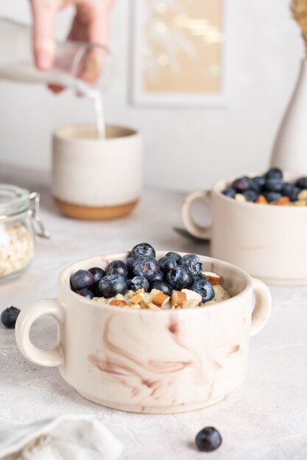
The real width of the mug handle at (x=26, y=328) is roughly 30 millimetres.
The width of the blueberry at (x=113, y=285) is 17 millimetres.
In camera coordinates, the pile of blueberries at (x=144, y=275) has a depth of 728 millimetres.
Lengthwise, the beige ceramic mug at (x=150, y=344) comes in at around 142 millimetres.
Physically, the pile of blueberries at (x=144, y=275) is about 85 millimetres in length.
